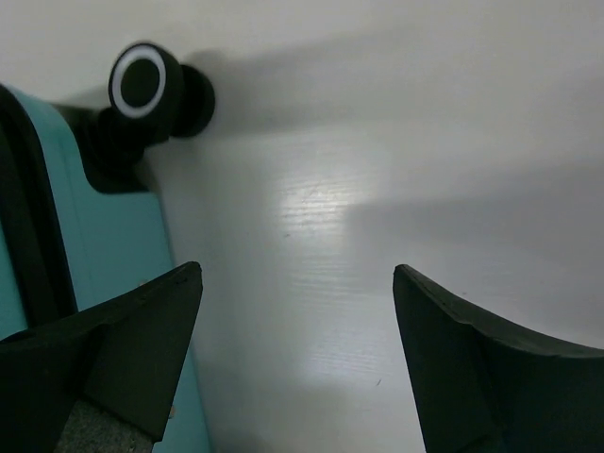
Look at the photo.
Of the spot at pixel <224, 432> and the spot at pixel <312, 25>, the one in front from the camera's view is the spot at pixel <312, 25>.
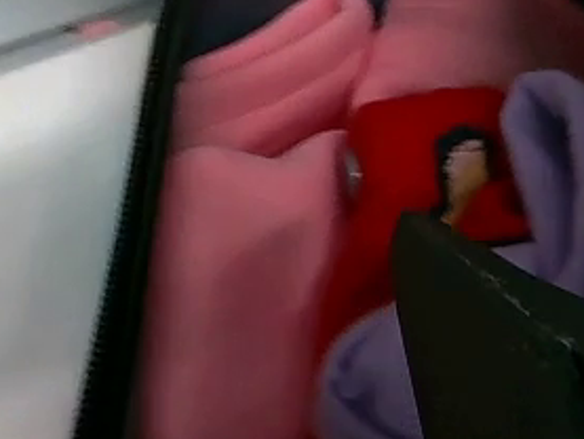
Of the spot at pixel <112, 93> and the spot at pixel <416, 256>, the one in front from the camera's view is the spot at pixel <416, 256>.
